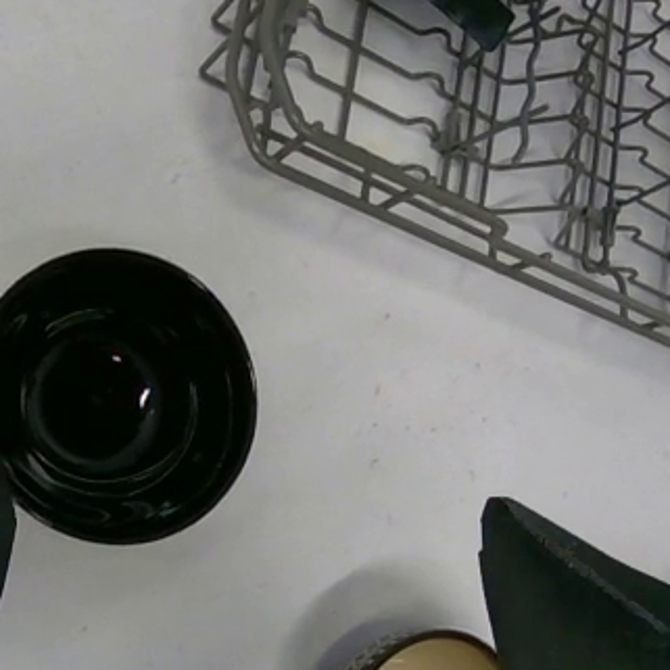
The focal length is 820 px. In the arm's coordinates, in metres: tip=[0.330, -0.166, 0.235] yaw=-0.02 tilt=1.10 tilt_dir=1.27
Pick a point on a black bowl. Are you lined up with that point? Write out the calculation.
Black bowl: at (115, 395)
Spot straight below the gripper: (45, 520)
Gap right in the picture ≈ 0.038 m
Gap up in the picture ≈ 0.055 m
Picture right, in the arm's axes = (cos(yaw), sin(yaw)) = (cos(-0.02), sin(-0.02)) = (1.000, -0.020)
Picture up, in the arm's axes = (-sin(yaw), cos(yaw)) = (0.020, 1.000)
Move = gap right · picture right + gap up · picture up = 0.038 · (1.000, -0.020) + 0.055 · (0.020, 1.000) = (0.039, 0.054) m
Goal = tip + move = (0.330, -0.166) + (0.039, 0.054) = (0.369, -0.112) m
Distance to move = √(0.039² + 0.054²) = 0.067 m
Lined up (within 0.02 m)? 0.067 ≥ 0.02, so no
